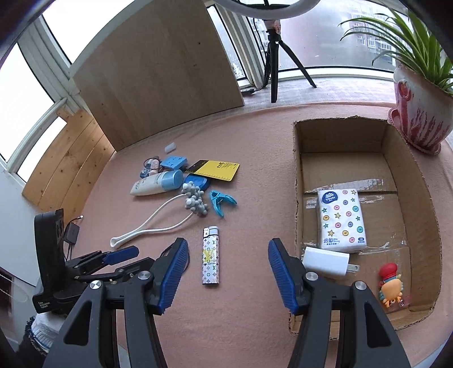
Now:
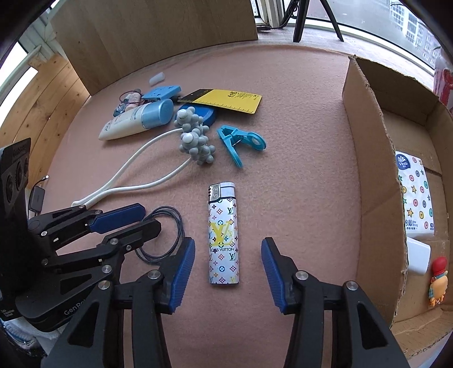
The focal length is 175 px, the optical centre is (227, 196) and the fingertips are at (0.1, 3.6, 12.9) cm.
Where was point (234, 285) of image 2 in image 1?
[216, 285]
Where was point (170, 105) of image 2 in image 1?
[180, 174]
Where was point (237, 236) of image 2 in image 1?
[218, 257]
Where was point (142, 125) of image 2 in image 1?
[162, 188]
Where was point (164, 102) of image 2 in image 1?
[176, 172]
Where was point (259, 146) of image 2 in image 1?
[233, 203]
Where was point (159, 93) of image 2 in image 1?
[172, 163]
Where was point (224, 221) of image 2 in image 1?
[211, 248]
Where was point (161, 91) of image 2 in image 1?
[173, 161]
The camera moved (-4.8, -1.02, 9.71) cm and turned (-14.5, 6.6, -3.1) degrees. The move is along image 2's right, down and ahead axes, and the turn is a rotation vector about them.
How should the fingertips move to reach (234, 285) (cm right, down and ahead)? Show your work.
Same point in image 1: (216, 285)
Lens distortion: too large to triangulate
Estimated depth ~ 12.3 cm
Right of the camera ~ 0.6 cm
Down from the camera ~ 6.9 cm
From the fingertips = (right, down, depth) - fingertips = (0.6, 6.9, 12.3) - (0.1, 3.6, 12.9) = (0.5, 3.3, -0.6) cm
Between the fingers? no
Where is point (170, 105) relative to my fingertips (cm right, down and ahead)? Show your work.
Same point in image 1: (180, 174)
Lens distortion: too large to triangulate
Estimated depth ~ 19.1 cm
Right of the camera ~ -7.2 cm
Down from the camera ~ -11.5 cm
From the fingertips = (right, down, depth) - fingertips = (-7.2, -11.5, 19.1) - (0.1, 3.6, 12.9) = (-7.3, -15.1, 6.2) cm
Between the fingers? no
